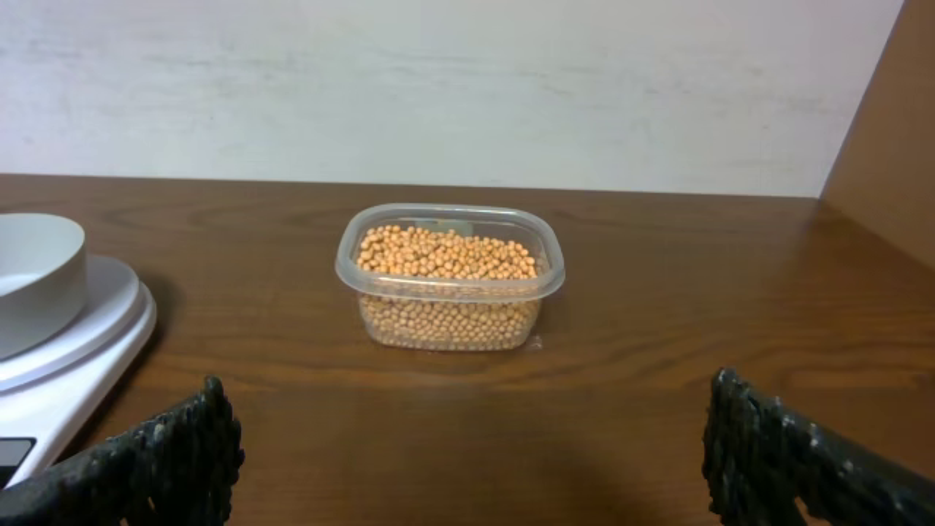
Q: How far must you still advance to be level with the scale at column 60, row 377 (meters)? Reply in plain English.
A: 0.149 m or so.
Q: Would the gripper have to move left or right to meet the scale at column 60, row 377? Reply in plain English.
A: Left!
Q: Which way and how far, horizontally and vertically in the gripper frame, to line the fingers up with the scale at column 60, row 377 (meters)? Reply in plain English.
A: You'd move 0.238 m left and 0.107 m down.
